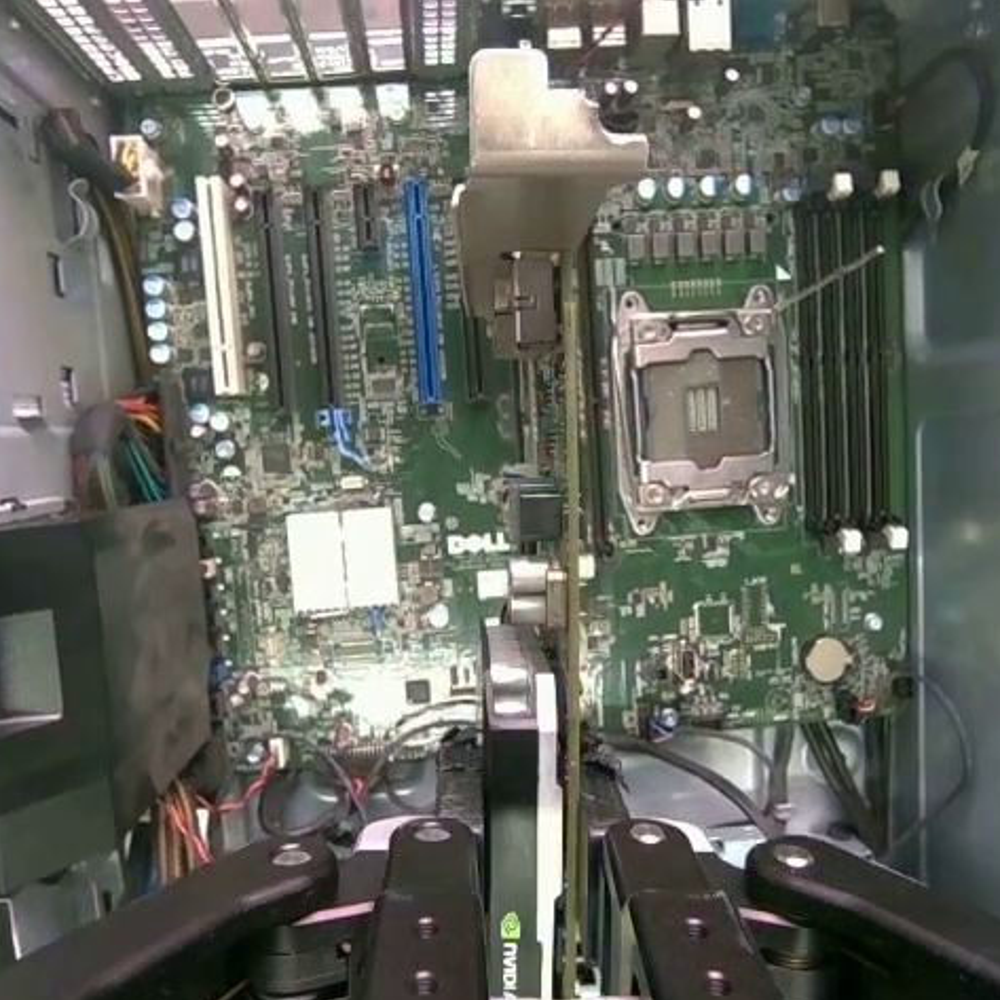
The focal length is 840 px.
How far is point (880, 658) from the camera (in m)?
0.373
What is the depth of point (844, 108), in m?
0.351
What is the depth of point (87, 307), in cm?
30.6
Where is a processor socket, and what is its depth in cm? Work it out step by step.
Location: (700, 377)
Opposite edges: (697, 314), (707, 506)
Apparent span = √((707 − 697)² + (506 − 314)²) = 192 px
Physical span ≈ 8.2 cm
Distance = focal length × physical span ÷ apparent span = 840 × 8.2 ÷ 192 = 35.9 cm
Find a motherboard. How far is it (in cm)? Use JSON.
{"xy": [362, 440], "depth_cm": 35.1}
